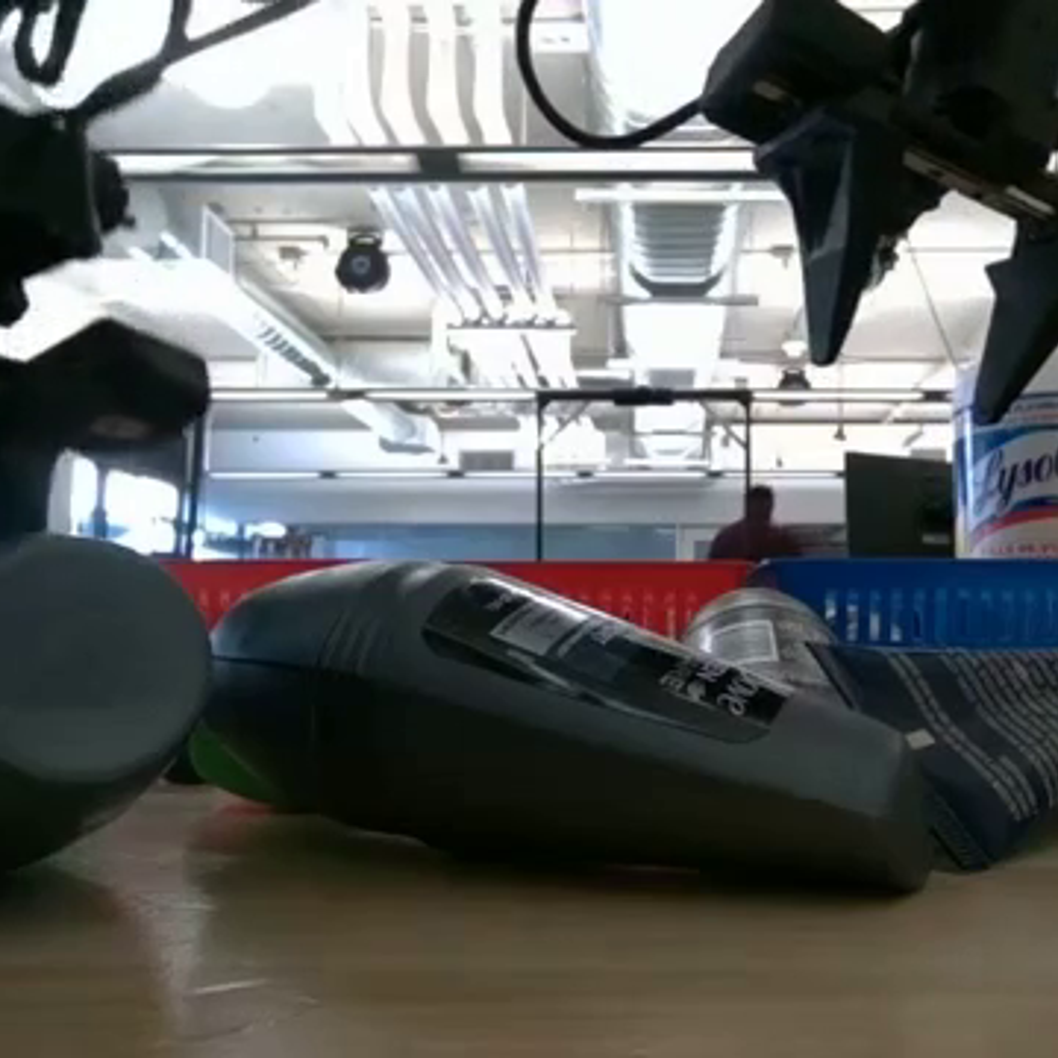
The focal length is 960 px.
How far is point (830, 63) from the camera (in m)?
0.285
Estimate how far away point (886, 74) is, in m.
0.293
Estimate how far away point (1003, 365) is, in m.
0.348
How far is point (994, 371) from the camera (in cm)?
35.1
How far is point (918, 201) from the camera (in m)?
0.398
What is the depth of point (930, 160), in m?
0.332
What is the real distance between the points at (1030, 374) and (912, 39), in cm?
13.4
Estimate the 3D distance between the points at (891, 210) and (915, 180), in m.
0.019
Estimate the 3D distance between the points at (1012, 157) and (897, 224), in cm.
8.6
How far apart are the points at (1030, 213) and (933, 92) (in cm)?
6.1
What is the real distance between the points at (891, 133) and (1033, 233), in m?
0.098
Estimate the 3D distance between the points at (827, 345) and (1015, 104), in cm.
9.9
